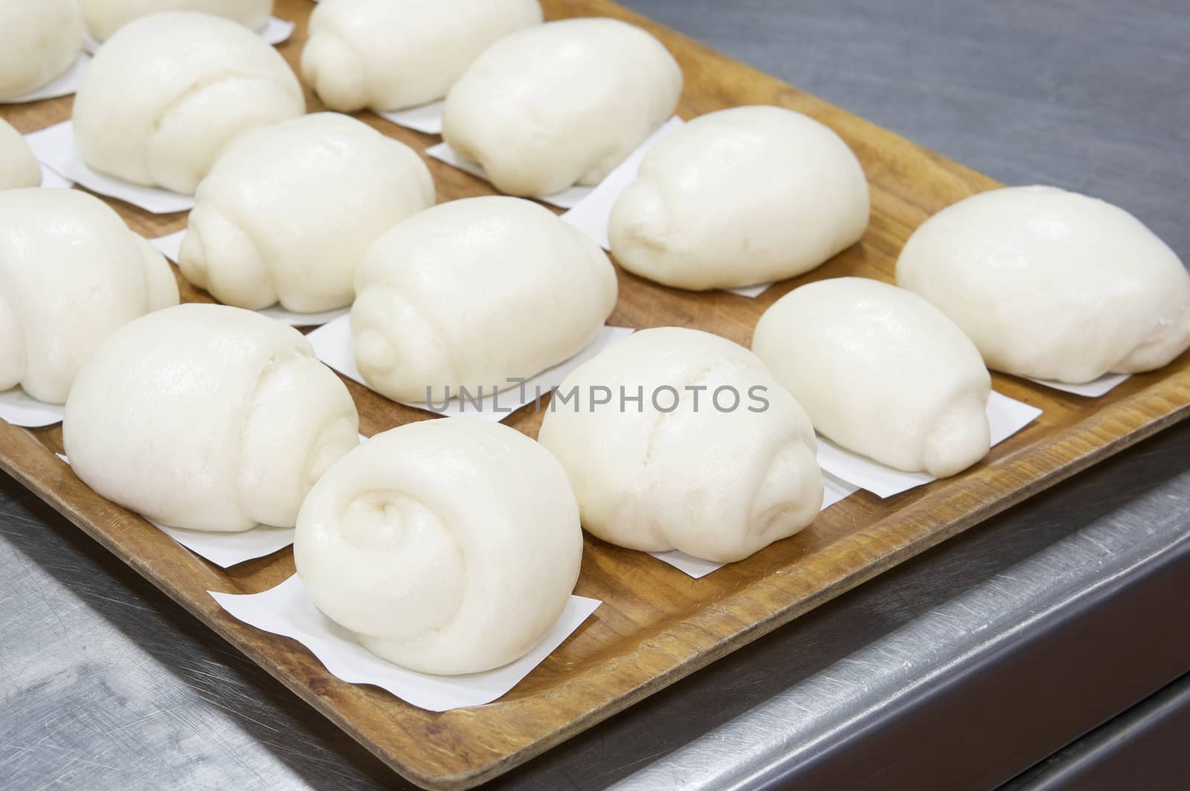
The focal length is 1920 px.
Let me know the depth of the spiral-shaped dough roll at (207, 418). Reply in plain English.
In this image, the depth of the spiral-shaped dough roll at (207, 418) is roughly 19.8 inches.

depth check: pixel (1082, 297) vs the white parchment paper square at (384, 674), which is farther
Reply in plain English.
Between pixel (1082, 297) and the white parchment paper square at (384, 674), the object deeper in the scene is pixel (1082, 297).

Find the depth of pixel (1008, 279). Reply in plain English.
The distance between the lens and pixel (1008, 279) is 22.8 inches.

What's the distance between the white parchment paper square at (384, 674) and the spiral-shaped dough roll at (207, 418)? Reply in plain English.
Going straight from the white parchment paper square at (384, 674) to the spiral-shaped dough roll at (207, 418) covers 3.4 inches.

